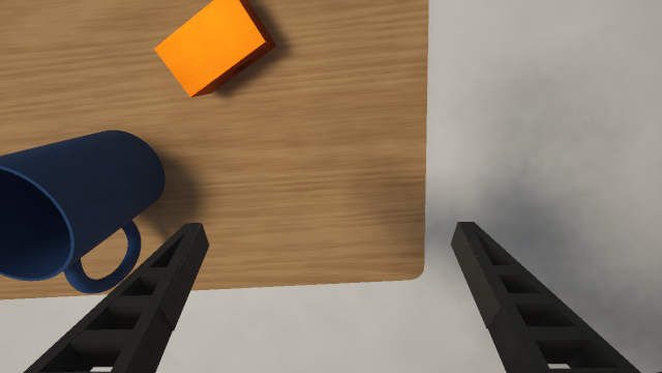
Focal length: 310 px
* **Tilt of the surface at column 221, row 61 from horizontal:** 0 deg
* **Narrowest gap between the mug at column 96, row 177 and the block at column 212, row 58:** 7.1 centimetres
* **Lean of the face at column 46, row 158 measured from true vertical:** 1 deg
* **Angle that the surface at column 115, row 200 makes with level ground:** 89 deg
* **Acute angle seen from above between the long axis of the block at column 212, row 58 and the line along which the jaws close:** 32 deg
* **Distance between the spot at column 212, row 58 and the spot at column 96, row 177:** 10.7 centimetres
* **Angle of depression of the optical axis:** 69 deg
